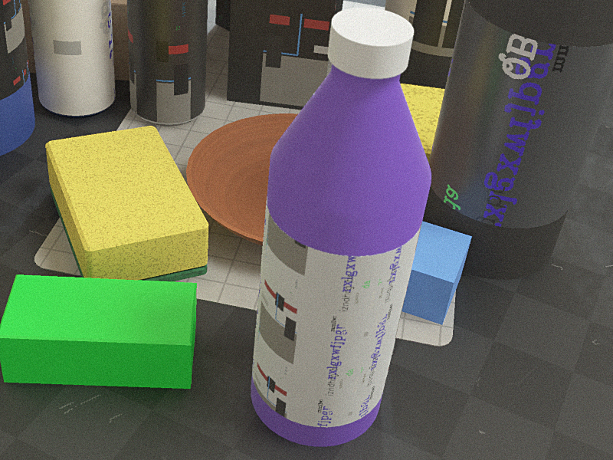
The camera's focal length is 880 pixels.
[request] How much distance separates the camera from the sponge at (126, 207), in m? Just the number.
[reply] 0.489
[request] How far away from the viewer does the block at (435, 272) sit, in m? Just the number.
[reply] 0.480
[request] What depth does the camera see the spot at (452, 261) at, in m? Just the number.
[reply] 0.488
